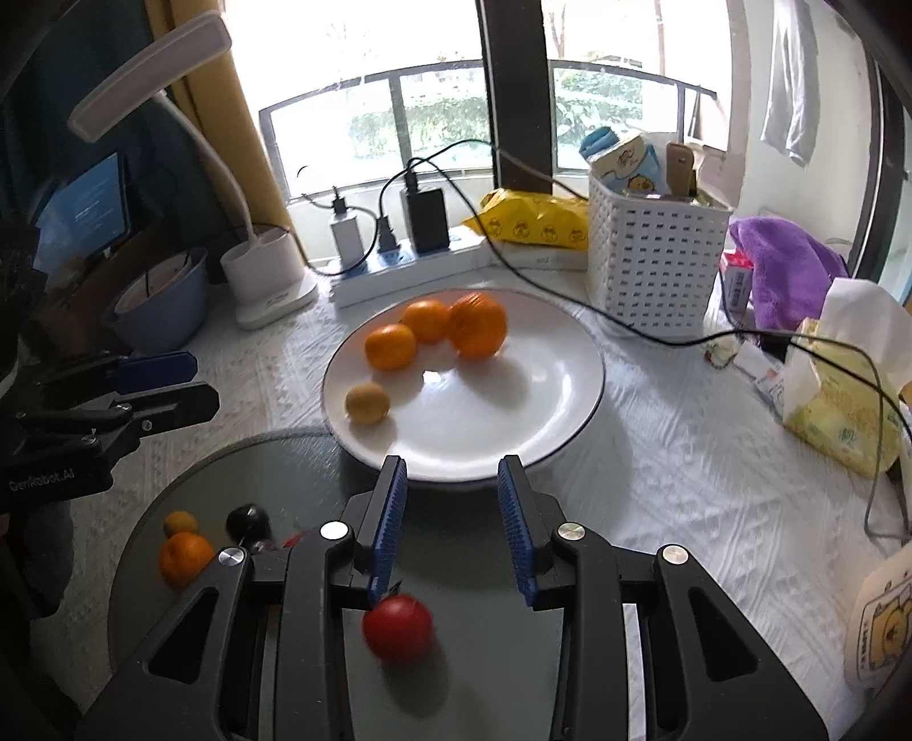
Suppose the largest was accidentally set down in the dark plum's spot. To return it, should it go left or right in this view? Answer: right
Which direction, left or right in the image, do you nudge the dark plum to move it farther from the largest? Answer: left
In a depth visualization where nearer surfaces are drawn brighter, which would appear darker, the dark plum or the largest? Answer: the largest
